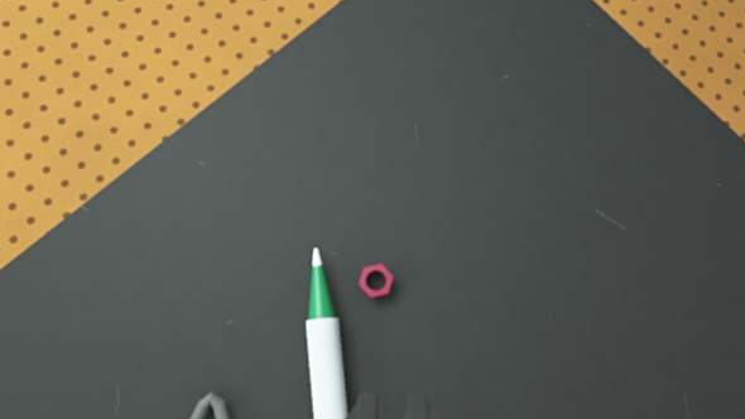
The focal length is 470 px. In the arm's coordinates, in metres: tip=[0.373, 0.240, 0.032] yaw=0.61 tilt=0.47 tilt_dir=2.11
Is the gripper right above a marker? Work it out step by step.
Marker: at (325, 359)
Spot straight below the gripper: (386, 381)
Offset right in the picture ≈ -0.025 m
Offset up in the picture ≈ 0.009 m
Picture right, in the arm's axes = (cos(yaw), sin(yaw)) = (cos(0.61), sin(0.61)) = (0.820, 0.573)
Picture up, in the arm's axes = (-sin(yaw), cos(yaw)) = (-0.573, 0.820)
Move = offset right × picture right + offset up × picture up = -0.025 × (0.820, 0.573) + 0.009 × (-0.573, 0.820) = (-0.026, -0.007) m
Target = tip + move = (0.373, 0.240) + (-0.026, -0.007) = (0.347, 0.233) m
Distance to move = √((-0.026)² + (-0.007)²) = 0.027 m
Lined up (within 0.02 m)? 0.027 ≥ 0.02, so no
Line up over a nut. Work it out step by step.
Nut: at (368, 273)
Spot straight below the gripper: (386, 381)
Offset right in the picture ≈ -0.009 m
Offset up in the picture ≈ 0.044 m
Picture right, in the arm's axes = (cos(yaw), sin(yaw)) = (cos(0.61), sin(0.61)) = (0.820, 0.573)
Picture up, in the arm's axes = (-sin(yaw), cos(yaw)) = (-0.573, 0.820)
Move = offset right × picture right + offset up × picture up = -0.009 × (0.820, 0.573) + 0.044 × (-0.573, 0.820) = (-0.033, 0.031) m
Target = tip + move = (0.373, 0.240) + (-0.033, 0.031) = (0.340, 0.271) m
Distance to move = √((-0.033)² + 0.031²) = 0.045 m
Lined up to begin with (within 0.02 m)? 0.045 ≥ 0.02, so no
